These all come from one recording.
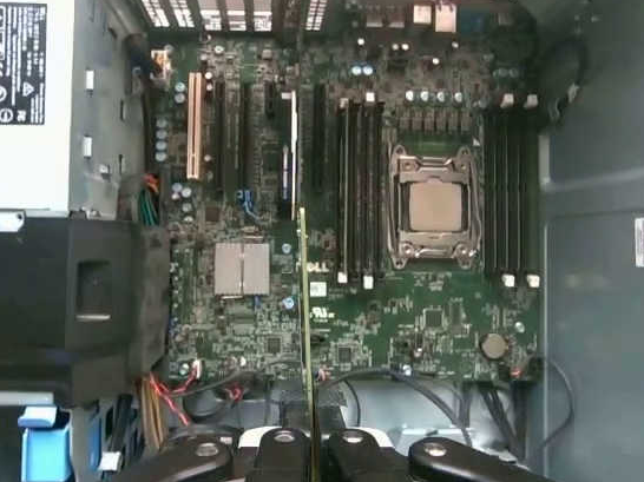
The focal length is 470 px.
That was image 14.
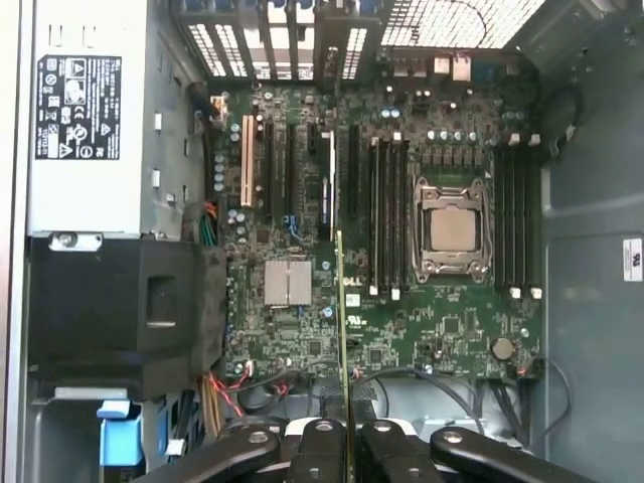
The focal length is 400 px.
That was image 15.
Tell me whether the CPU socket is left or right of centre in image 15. right
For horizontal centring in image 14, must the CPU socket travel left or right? left
